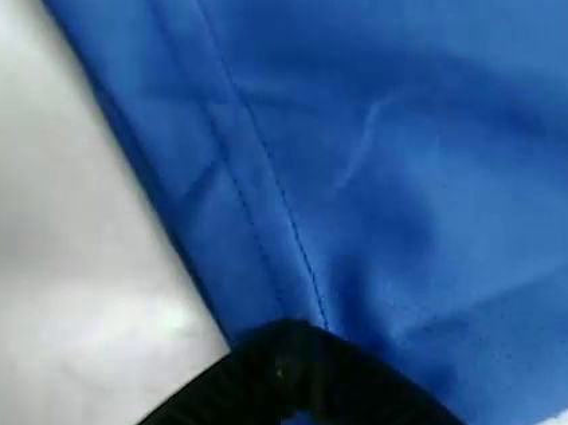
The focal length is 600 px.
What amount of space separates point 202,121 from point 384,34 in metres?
0.038

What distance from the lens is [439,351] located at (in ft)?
0.416

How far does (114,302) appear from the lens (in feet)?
0.435

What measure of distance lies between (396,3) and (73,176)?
68mm

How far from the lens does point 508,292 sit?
125mm

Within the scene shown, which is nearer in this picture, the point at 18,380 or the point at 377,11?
the point at 377,11

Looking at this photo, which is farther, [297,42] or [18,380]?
[18,380]

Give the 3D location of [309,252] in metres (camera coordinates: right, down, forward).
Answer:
(0.005, 0.008, 0.125)

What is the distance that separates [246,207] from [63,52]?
4.2 centimetres

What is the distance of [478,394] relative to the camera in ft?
0.416

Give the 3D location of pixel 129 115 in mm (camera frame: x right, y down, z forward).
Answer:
(-28, -18, 117)

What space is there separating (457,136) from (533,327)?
4.5cm

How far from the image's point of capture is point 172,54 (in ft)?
0.387

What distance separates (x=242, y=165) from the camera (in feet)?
0.401

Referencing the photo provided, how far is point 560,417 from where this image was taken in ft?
0.470

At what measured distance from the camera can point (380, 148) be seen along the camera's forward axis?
0.393 feet
